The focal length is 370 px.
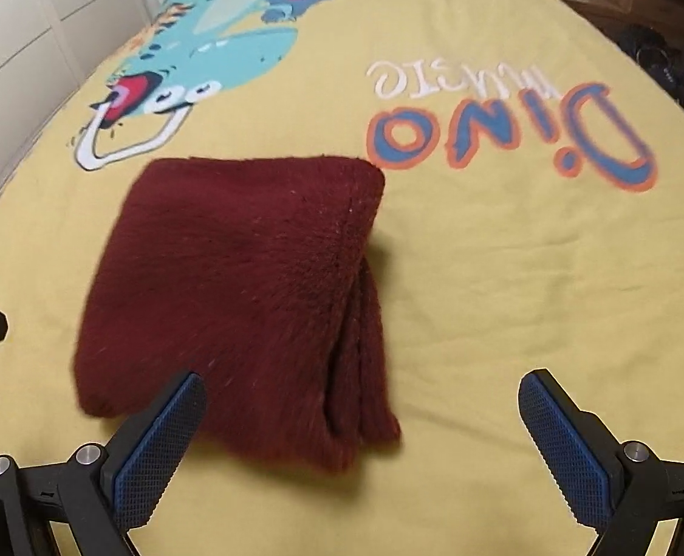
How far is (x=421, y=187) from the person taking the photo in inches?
13.38

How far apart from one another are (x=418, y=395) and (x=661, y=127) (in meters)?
0.514

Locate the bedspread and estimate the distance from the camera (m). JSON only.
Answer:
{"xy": [555, 303], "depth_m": 0.256}

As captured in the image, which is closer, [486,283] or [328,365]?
[328,365]

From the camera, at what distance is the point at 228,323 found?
22.1 cm

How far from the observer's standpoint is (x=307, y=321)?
0.676ft

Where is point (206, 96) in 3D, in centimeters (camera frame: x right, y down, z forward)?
(-22.3, -28.7, 52.7)

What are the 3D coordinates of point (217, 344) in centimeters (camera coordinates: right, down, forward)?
(-7.5, 4.0, 21.6)

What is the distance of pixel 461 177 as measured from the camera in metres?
0.339

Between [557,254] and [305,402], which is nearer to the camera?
[305,402]

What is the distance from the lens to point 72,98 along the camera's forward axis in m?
0.762

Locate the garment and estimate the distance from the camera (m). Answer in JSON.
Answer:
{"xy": [239, 296], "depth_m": 0.228}

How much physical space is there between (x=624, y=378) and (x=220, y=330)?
11.19 inches

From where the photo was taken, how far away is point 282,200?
254mm

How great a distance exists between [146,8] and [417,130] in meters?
1.975

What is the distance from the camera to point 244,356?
0.688 feet

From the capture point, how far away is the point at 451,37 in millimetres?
548
